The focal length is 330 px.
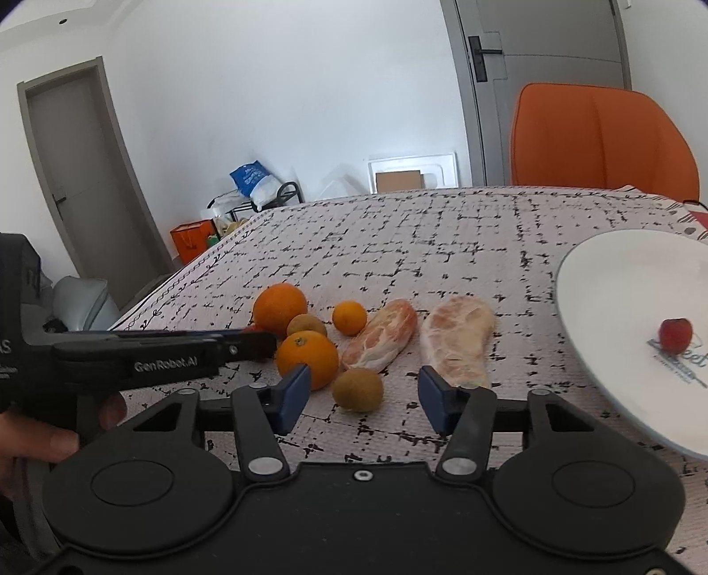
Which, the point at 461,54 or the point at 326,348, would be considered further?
the point at 461,54

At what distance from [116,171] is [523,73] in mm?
2804

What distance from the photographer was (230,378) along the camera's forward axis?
223mm

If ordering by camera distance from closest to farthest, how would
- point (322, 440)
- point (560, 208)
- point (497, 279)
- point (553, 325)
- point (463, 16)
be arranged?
point (322, 440) < point (553, 325) < point (497, 279) < point (560, 208) < point (463, 16)

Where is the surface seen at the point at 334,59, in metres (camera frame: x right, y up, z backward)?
(-0.151, 1.200, -1.391)

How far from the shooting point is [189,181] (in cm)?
212.4

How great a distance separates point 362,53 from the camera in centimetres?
133.3

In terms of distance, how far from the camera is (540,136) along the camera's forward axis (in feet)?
1.695

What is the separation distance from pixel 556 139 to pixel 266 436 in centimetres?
69.2

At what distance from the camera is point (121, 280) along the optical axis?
2.116 meters

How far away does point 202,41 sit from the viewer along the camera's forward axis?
1.452 m

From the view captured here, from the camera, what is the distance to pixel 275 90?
5.167 feet

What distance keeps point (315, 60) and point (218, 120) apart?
778mm

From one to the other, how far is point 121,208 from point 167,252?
1.894 ft

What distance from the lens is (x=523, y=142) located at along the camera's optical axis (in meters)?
0.519

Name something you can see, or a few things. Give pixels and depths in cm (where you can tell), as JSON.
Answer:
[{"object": "smooth white ceramic plate", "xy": [620, 274], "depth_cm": 18.7}, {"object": "small red fruit", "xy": [675, 332]}]

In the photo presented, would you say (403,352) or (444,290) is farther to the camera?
(444,290)

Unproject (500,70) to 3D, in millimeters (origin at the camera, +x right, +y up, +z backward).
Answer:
(627, 1018, -1165)
